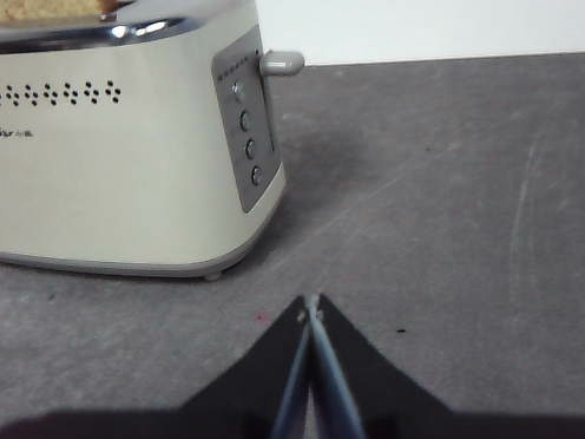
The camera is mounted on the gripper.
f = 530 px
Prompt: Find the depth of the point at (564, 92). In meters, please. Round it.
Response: 0.58 m.

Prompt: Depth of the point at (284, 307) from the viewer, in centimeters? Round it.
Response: 35 cm.

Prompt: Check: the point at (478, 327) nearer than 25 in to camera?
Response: Yes.

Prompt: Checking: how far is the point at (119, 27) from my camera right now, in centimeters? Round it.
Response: 29 cm.

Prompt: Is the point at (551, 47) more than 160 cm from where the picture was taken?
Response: No.

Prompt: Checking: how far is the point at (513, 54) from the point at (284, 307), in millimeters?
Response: 555 mm.

